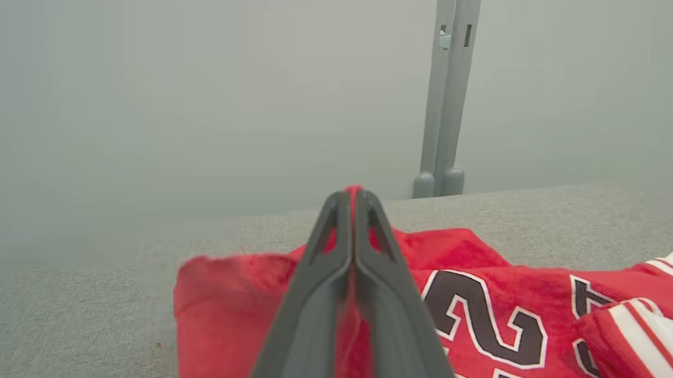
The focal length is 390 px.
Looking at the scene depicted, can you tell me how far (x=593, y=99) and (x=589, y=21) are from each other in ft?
0.492

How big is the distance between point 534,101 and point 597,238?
434 mm

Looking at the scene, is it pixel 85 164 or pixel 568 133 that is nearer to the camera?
pixel 85 164

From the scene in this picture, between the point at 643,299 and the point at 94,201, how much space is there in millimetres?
697

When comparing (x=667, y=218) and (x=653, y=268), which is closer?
(x=653, y=268)

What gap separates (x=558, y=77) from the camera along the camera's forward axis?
0.692 meters

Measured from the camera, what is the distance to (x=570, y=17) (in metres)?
0.644

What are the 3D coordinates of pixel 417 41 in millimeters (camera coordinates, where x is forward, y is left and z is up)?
(608, -127, 232)

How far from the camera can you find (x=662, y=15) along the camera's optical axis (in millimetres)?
671

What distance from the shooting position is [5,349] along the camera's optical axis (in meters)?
0.249

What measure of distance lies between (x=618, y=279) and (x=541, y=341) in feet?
0.231

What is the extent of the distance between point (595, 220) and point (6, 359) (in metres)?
0.486

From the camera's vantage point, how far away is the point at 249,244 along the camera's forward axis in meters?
0.359

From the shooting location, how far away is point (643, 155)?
822 millimetres

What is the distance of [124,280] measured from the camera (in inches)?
12.07

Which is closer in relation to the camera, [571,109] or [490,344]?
[490,344]

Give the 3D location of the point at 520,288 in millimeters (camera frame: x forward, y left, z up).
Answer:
(249, -117, -63)

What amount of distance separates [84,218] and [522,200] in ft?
2.129

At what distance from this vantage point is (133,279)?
0.308 meters

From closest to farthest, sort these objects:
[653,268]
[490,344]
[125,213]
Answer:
[490,344] < [653,268] < [125,213]

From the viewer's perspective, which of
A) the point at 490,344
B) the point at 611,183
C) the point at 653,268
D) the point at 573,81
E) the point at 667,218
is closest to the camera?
the point at 490,344

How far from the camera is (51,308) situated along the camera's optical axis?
28.1 centimetres

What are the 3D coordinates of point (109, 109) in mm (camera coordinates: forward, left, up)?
(564, 331, 116)
